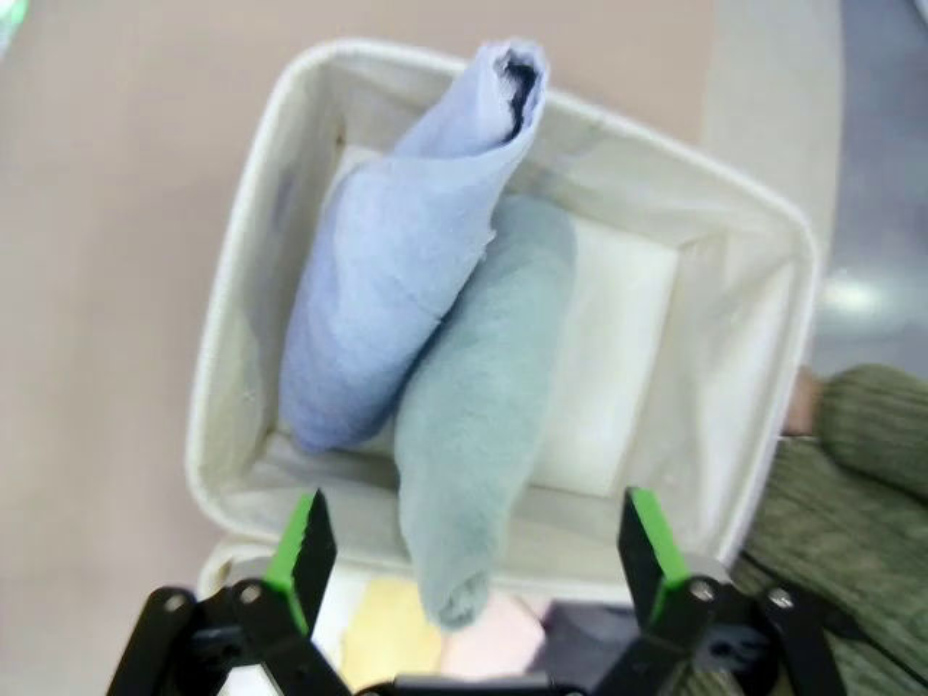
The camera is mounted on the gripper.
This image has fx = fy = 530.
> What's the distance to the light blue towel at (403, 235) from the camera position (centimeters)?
The depth of the light blue towel at (403, 235) is 20.1 centimeters.
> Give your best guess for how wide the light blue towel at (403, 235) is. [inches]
The light blue towel at (403, 235) has a width of 2.8 inches.
